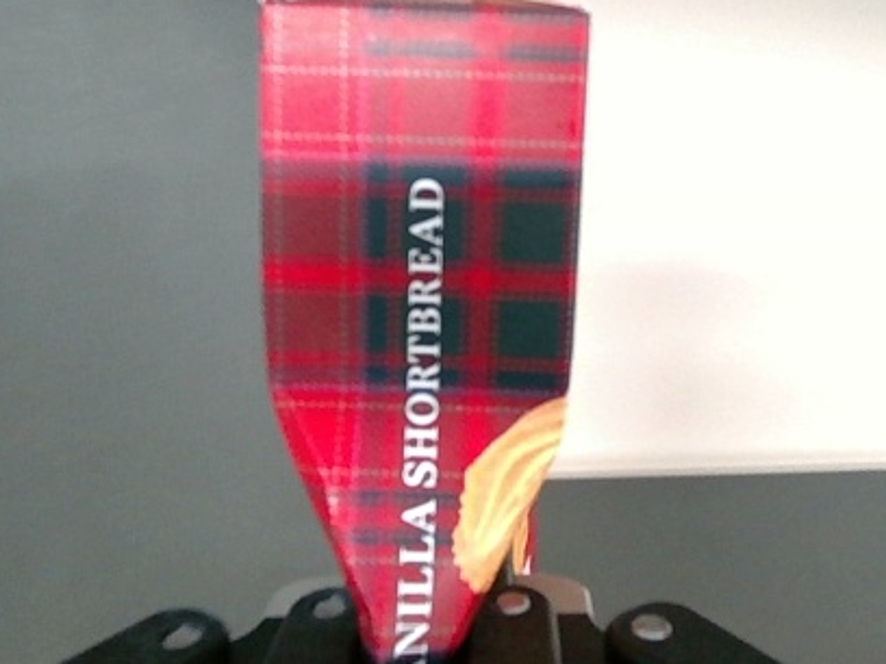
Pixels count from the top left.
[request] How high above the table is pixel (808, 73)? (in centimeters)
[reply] Its height is 0 centimetres.
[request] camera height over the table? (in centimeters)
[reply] It's 41 centimetres up.
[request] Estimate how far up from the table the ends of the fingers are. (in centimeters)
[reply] The tips are 26 centimetres up.
